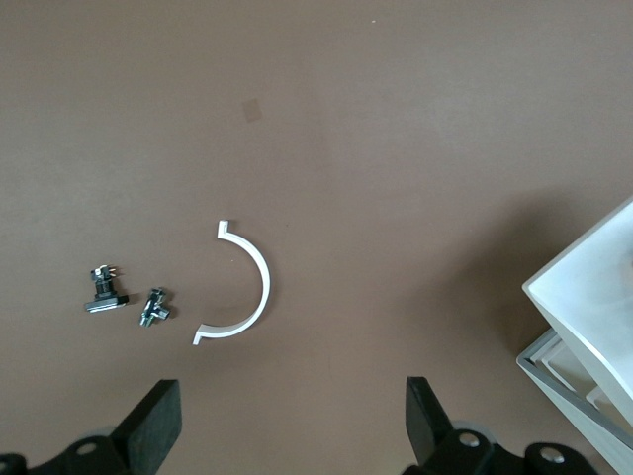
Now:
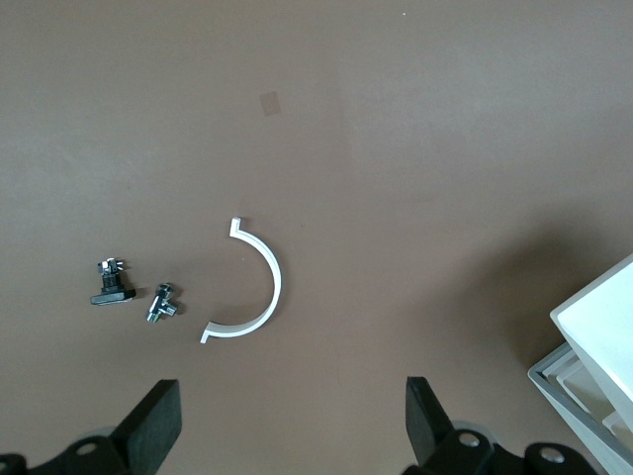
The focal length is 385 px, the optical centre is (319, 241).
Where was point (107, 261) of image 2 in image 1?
[100, 269]
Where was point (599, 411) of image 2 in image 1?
[583, 387]
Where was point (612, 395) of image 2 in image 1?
[587, 363]
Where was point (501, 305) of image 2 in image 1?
[486, 294]
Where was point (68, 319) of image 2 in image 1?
[63, 327]
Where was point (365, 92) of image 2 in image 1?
[341, 95]
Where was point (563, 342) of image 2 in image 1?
[547, 327]
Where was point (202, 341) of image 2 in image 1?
[194, 343]
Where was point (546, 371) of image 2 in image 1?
[533, 357]
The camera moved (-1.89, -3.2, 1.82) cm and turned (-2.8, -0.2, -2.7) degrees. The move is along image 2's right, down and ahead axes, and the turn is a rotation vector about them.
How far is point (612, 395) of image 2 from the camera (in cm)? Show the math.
Same point in image 1: (587, 363)
Lens distortion: small
Without the rotation = (587, 363) rotated by (2.8, 0.2, 2.7) degrees = (579, 355)
Disparity in y = 355 - 395 = -40 px
Pixels from centre = 355 - 241 = 114 px
Depth = (focal length × move down - pixels from centre × move ahead) / disparity = (385 × (-3.2) - 114 × 1.82) / (-40) = (-1232 - 207.48) / (-40) = -1439.48 / (-40) = 36.0 cm
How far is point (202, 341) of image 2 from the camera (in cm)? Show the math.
Same point in image 1: (194, 343)
Lens distortion: small
Without the rotation = (194, 343) rotated by (2.8, 0.2, 2.7) degrees = (193, 317)
Disparity in y = 317 - 341 = -24 px
Pixels from centre = 317 - 241 = 76 px
Depth = (focal length × move down - pixels from centre × move ahead) / disparity = (385 × (-3.2) - 76 × 1.82) / (-24) = (-1232 - 138.32) / (-24) = -1370.32 / (-24) = 57.1 cm
